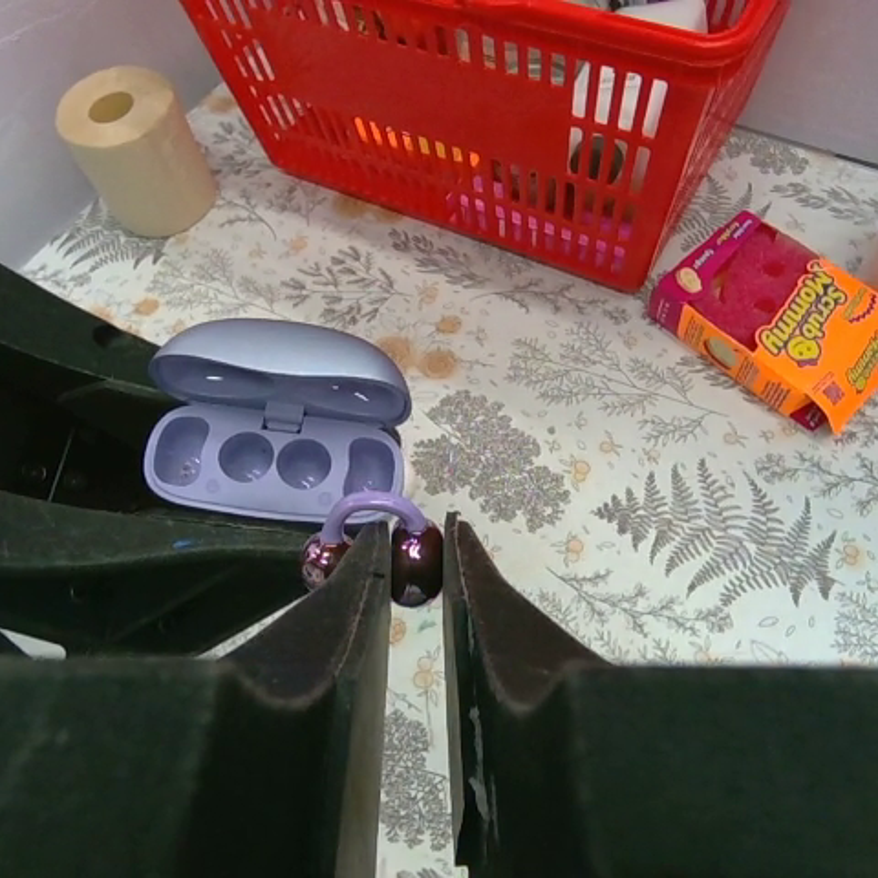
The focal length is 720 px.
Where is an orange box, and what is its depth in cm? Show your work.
Position in the image: (836, 339)
Edges: (737, 379), (826, 261)
Size in the image = √((826 - 737)² + (379 - 261)²) = 148 px
Actual size ≈ 11.0 cm
Distance from the camera = focal length × actual size / size in the image = 720 × 11.0 / 148 = 53.5 cm
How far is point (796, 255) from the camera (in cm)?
53.1
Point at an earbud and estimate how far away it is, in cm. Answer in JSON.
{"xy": [417, 544], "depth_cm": 13.9}
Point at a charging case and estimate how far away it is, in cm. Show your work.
Position in the image: (291, 406)
Edges: (172, 410), (385, 430)
Size in the image = √((385 - 172)² + (430 - 410)²) = 214 px
Actual size ≈ 5.4 cm
Distance from the camera = focal length × actual size / size in the image = 720 × 5.4 / 214 = 18.2 cm
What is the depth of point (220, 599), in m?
0.199
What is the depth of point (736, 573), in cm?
46.9
